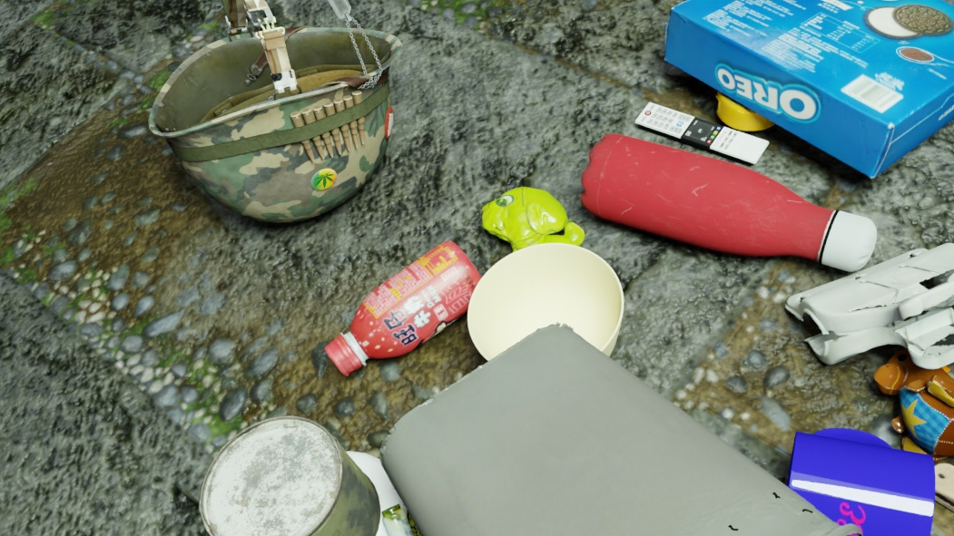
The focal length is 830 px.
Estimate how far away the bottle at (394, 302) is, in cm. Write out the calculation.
Edge pixels: (334, 365), (473, 264)
Actual span across the view ≈ 14.3 cm
Span in pixels = √((473 − 334)² + (365 − 264)²) = 172 px
Depth = focal length × actual span / span in pixels = 830 × 14.3 / 172 = 69.0 cm
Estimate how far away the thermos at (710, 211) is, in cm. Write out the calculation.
Edge pixels: (586, 168), (875, 248)
Actual span across the view ≈ 24.7 cm
Span in pixels = √((875 − 586)² + (248 − 168)²) = 300 px
Depth = focal length × actual span / span in pixels = 830 × 24.7 / 300 = 68.3 cm
